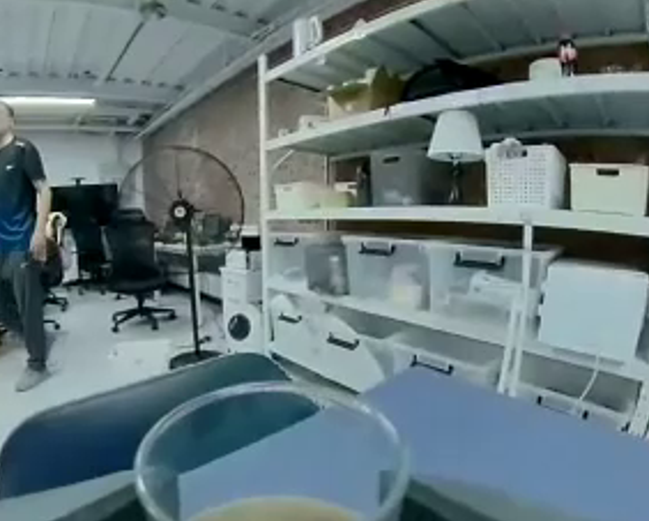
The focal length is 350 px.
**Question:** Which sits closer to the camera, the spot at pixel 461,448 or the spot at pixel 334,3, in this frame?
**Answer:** The spot at pixel 461,448.

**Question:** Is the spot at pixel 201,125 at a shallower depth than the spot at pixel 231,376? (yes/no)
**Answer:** No.

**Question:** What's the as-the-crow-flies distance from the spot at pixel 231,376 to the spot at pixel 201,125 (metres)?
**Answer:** 4.05 m.

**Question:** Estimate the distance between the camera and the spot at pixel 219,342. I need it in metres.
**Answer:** 2.59 m.

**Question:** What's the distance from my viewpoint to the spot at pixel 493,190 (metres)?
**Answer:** 1.20 m.

